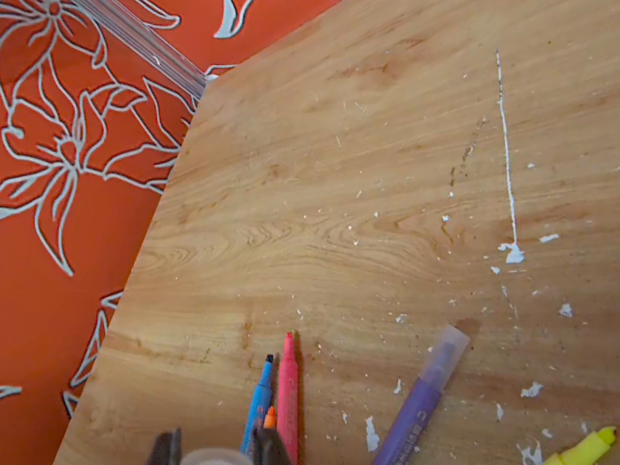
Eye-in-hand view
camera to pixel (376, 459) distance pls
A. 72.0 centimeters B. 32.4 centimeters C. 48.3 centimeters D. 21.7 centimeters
B.
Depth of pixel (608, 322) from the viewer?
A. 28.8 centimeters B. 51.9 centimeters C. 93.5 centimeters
A.
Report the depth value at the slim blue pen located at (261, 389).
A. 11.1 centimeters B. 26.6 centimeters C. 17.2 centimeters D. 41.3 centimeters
D.
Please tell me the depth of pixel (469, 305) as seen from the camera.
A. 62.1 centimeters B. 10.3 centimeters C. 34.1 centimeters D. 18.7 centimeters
C.
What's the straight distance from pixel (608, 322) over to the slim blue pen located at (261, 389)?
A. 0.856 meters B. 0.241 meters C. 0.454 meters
B.
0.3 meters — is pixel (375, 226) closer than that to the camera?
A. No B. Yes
A.
